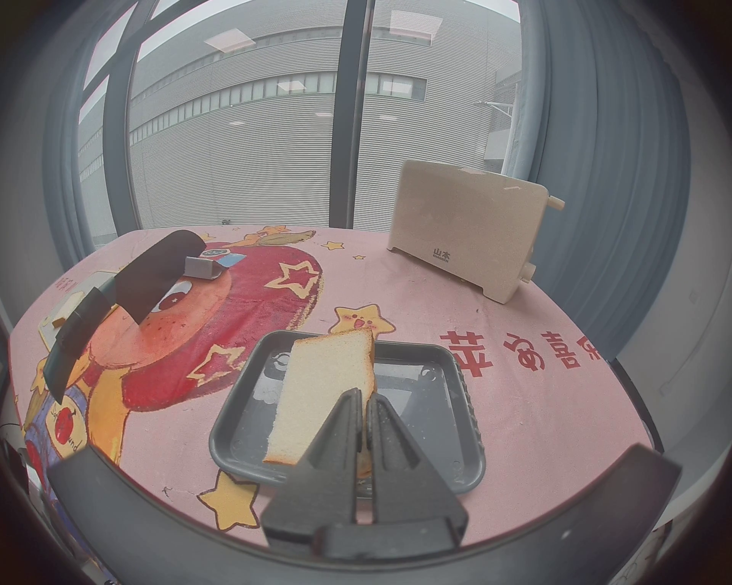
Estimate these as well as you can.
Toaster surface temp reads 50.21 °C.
Prompt: From where the camera is, is the surface at <194, 205> the more distant one compared to the surface at <292, 308>? Answer yes or no.
Response: yes

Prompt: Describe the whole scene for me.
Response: A black two-fingered gripper is positioned over a slice of white bread in a dark grey tray, on a table with a pink cartoon-print cloth. A cream toaster stands towards the back of the table, and some dark curved pieces are on the left. Behind the table are large windows with blue-grey curtains, looking out on a grey building.

Prompt: Work out whether the surface at <294, 239> or the surface at <222, 341> is the more distant one.
Response: surface at <294, 239>

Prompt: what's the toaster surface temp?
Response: 50.21 °C

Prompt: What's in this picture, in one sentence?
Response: A robot gripper at a slice of bread in a tray, with a toaster further back on a pink cartoon tablecloth by a window.

Prompt: distance from camera to the dark grey tray at <439, 414> (m)?
Response: 0.119

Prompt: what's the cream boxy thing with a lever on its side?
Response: It's a toaster.

Prompt: I want to know how far the surface at <280, 274> is from the camera. (Unit: m)
Response: 0.256

